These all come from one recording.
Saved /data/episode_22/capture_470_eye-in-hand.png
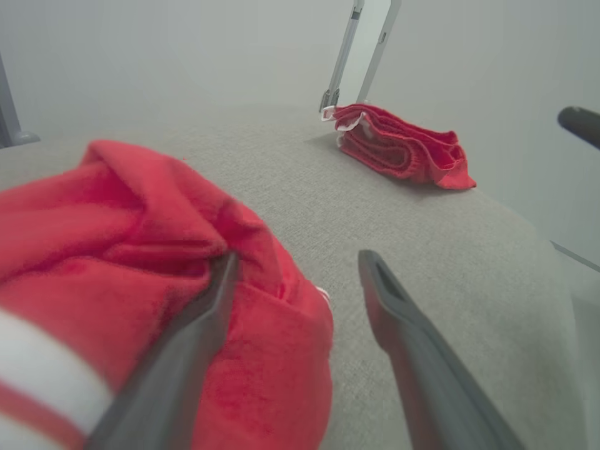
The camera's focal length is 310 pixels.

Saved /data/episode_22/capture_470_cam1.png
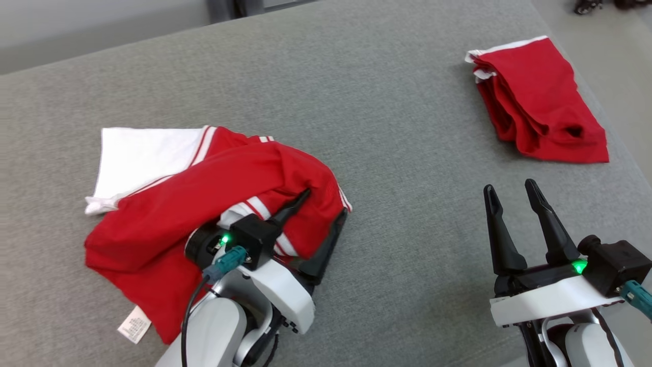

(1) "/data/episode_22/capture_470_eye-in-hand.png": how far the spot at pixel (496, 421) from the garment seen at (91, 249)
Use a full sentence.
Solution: The vector from the spot at pixel (496, 421) to the garment seen at (91, 249) has a length of 9.8 centimetres.
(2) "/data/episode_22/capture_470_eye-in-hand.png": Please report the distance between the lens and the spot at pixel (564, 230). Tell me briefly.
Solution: The spot at pixel (564, 230) sits 78.5 centimetres from the camera.
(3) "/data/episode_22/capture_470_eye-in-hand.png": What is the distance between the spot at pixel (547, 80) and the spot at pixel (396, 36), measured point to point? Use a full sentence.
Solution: Between the spot at pixel (547, 80) and the spot at pixel (396, 36), the distance is 47.2 centimetres.
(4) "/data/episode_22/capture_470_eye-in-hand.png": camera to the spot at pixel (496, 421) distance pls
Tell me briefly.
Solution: The depth of the spot at pixel (496, 421) is 5.2 centimetres.
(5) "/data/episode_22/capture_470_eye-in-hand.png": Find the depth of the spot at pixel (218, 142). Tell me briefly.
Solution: The depth of the spot at pixel (218, 142) is 32.3 centimetres.
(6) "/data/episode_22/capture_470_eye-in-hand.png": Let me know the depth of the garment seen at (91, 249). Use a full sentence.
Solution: The garment seen at (91, 249) is at a depth of 7.9 centimetres.
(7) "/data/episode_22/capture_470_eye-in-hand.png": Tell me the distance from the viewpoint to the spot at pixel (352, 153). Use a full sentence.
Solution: In camera coordinates, the spot at pixel (352, 153) has a depth of 37.6 centimetres.
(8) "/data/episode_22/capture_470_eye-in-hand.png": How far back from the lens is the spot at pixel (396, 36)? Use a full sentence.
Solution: The spot at pixel (396, 36) lies at roughly 101.3 centimetres from the camera.
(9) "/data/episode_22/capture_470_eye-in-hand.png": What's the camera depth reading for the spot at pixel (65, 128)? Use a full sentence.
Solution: The camera sees the spot at pixel (65, 128) at a depth of 54.8 centimetres.
